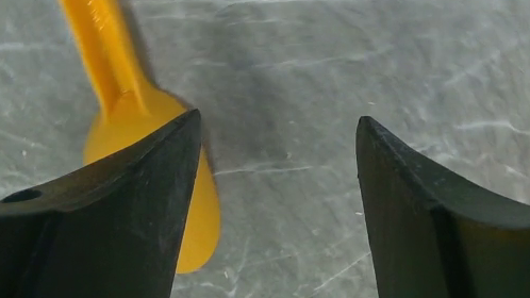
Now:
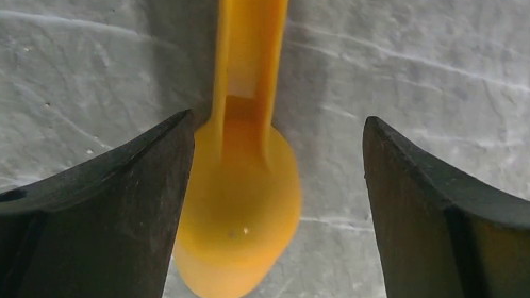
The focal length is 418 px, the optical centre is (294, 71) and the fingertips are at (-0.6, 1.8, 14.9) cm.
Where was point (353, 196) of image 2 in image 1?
[263, 138]
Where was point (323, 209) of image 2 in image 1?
[241, 158]
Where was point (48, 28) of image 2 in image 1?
out of view
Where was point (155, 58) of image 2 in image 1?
[46, 60]
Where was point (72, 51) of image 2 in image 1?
out of view
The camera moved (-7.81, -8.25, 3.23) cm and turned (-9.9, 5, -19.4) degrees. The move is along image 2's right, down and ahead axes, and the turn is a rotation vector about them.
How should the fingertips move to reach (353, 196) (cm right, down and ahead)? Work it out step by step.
Match in image 1: (263, 138)
Lens distortion: small
Corrected for the turn = (263, 138) rotated by (9.9, -5, 19.4) degrees = (219, 47)
Disparity in y = 47 - 196 = -149 px
Pixels from centre = 47 - 71 = -24 px
Depth = (focal length · move down - pixels from centre · move ahead) / disparity = (418 · (-8.25) - (-24) · 3.23) / (-149) = (-3448.5 - (-77.52)) / (-149) = -3370.98 / (-149) = 22.6 cm
Right of the camera = (x - centre x) · depth / focal length = (353 - 294) · 22.6 / 418 = 3.2 cm
Down from the camera = (y - centre y) · depth / focal length = (196 - 71) · 22.6 / 418 = 6.8 cm
Offset = (right, down, depth) - fingertips = (3.2, 6.8, 22.6) - (-0.6, 1.8, 14.9) = (3.8, 5.0, 7.7) cm
Between the fingers? no
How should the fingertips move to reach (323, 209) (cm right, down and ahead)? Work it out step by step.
Match in image 1: (241, 158)
Lens distortion: small
Corrected for the turn = (241, 158) rotated by (9.9, -5, 19.4) degrees = (191, 58)
Disparity in y = 58 - 209 = -151 px
Pixels from centre = 58 - 71 = -13 px
Depth = (focal length · move down - pixels from centre · move ahead) / disparity = (418 · (-8.25) - (-13) · 3.23) / (-151) = (-3448.5 - (-41.99)) / (-151) = -3406.51 / (-151) = 22.6 cm
Right of the camera = (x - centre x) · depth / focal length = (323 - 294) · 22.6 / 418 = 1.6 cm
Down from the camera = (y - centre y) · depth / focal length = (209 - 71) · 22.6 / 418 = 7.5 cm
Offset = (right, down, depth) - fingertips = (1.6, 7.5, 22.6) - (-0.6, 1.8, 14.9) = (2.2, 5.7, 7.7) cm
Between the fingers? no
